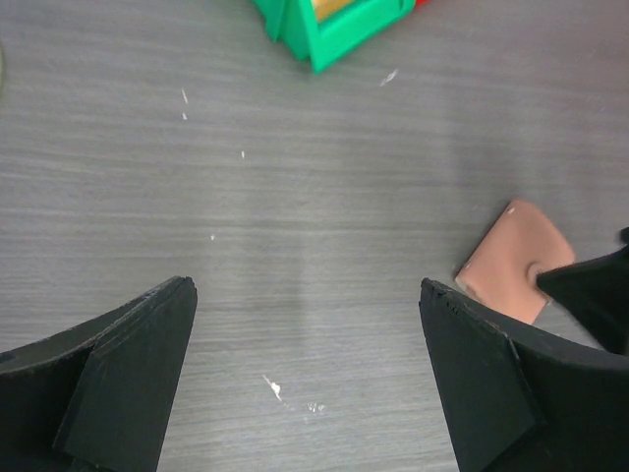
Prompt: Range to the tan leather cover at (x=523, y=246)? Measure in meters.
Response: ~0.344 meters

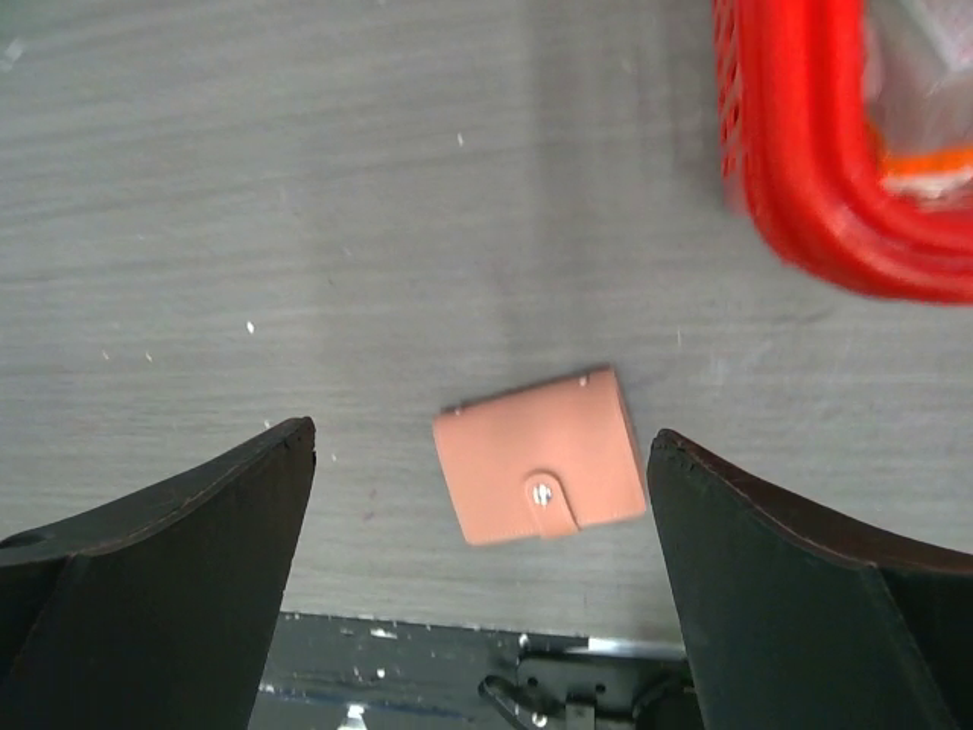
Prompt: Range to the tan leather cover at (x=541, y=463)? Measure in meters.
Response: ~0.326 meters

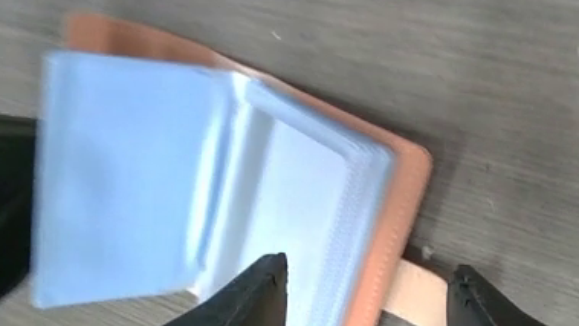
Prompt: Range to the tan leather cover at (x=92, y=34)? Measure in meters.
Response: ~0.248 meters

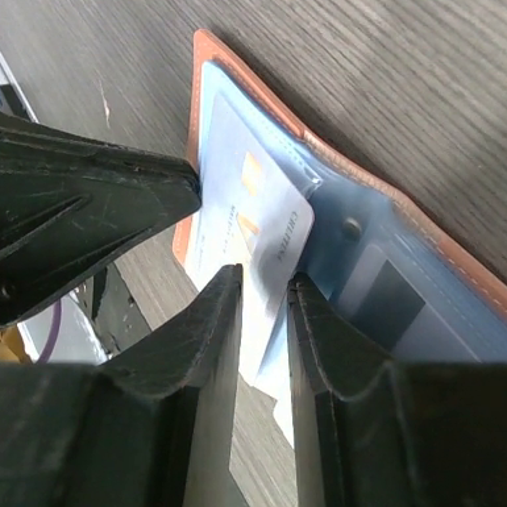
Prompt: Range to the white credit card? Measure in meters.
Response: ~0.151 meters

